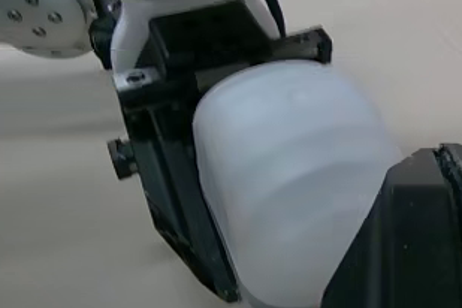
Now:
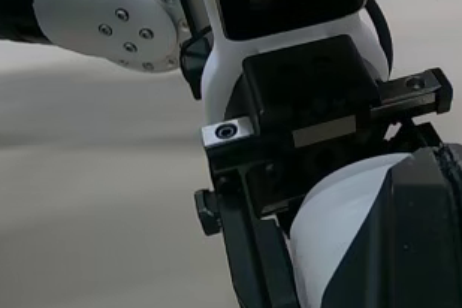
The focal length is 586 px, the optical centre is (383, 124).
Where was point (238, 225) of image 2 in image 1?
[150, 154]
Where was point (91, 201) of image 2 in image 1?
[3, 182]
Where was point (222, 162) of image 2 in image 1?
[132, 104]
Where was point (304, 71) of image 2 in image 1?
[206, 23]
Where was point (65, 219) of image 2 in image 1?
out of view
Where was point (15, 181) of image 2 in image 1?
out of view
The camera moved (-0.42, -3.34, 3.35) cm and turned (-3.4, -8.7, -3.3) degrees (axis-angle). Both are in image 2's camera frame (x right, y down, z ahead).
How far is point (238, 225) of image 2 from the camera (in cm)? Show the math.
In image 1: (150, 154)
Lens distortion: small
Without the rotation = (150, 154) rotated by (3.4, 8.7, 3.3) degrees = (248, 108)
Disparity in y = 108 − 225 = -117 px
Pixels from centre = 108 − 124 = -16 px
Depth = (focal length × move down − pixels from centre × move ahead) / disparity = (586 × (-3.34) − (-16) × 3.35) / (-117) = (-1957.24 − (-53.6)) / (-117) = -1903.64 / (-117) = 16.3 cm
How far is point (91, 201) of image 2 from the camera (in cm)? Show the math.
In image 1: (3, 182)
Lens distortion: too large to triangulate
Estimated depth ≈ 26.1 cm
